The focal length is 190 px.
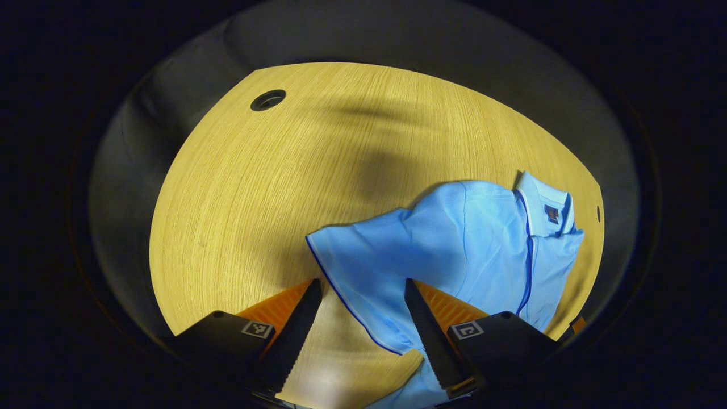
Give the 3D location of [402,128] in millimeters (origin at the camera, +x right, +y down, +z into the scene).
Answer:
(46, -108, 193)

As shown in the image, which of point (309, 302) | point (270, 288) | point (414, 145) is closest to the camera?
point (309, 302)

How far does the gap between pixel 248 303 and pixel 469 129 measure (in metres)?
0.363

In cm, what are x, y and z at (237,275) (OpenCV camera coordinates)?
(-13.5, 8.0, 14.6)

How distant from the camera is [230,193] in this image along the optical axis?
0.170 metres

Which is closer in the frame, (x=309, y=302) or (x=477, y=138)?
(x=309, y=302)

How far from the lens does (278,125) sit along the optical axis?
0.637ft

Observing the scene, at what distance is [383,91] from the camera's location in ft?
0.698

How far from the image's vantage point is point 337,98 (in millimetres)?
206

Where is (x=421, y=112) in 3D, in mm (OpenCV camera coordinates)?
(76, -145, 202)

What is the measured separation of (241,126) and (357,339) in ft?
1.108

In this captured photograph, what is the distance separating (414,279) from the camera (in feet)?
0.462

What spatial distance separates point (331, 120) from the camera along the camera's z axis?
19.5 centimetres

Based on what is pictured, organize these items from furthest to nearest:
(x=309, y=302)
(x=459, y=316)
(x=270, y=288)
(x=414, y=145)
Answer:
(x=414, y=145), (x=270, y=288), (x=309, y=302), (x=459, y=316)

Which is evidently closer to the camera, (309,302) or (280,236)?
(309,302)

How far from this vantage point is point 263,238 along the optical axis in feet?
0.523

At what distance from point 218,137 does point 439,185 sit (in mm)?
323

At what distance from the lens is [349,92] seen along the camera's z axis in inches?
8.27

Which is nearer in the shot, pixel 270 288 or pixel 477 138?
pixel 270 288

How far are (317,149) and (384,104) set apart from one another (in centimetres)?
11.6

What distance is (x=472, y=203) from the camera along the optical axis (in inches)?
5.95

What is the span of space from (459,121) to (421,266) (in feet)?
0.716

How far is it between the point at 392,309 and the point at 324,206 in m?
0.123
